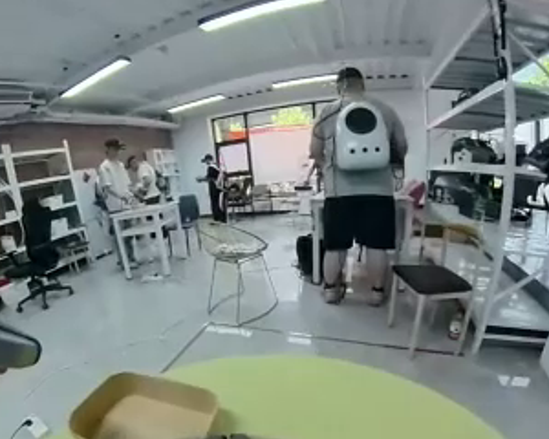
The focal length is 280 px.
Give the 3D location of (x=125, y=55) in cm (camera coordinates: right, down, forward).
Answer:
(-170.9, -212.1, 308.0)

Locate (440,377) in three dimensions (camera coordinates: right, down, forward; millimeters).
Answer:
(900, 756, 1204)

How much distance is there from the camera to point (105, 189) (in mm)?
3056

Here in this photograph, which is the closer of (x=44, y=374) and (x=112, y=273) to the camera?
(x=44, y=374)

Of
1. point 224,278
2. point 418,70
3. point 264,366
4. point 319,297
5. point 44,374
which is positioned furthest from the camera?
point 418,70

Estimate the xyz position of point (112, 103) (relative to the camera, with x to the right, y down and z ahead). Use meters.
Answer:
(-2.800, -2.262, 4.596)

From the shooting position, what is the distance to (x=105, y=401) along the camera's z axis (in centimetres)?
26.8

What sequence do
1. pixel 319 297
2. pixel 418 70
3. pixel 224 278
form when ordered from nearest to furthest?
pixel 319 297 → pixel 224 278 → pixel 418 70

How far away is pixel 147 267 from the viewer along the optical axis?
129.77 inches

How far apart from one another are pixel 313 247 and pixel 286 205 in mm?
3115

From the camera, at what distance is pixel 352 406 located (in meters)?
0.285

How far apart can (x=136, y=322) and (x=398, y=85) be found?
5808mm

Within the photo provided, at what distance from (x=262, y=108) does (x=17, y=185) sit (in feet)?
14.088

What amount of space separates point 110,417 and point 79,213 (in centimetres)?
446.7

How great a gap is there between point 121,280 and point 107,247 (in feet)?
5.465

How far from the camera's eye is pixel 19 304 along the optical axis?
2.214m

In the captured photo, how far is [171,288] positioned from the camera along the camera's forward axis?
2579 millimetres

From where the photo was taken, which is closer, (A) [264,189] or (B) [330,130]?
(B) [330,130]

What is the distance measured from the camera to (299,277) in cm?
264.3

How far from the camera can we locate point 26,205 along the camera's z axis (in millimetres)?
2414

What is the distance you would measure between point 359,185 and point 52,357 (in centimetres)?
246.6

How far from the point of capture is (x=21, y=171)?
129.78 inches

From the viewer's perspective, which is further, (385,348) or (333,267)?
(333,267)
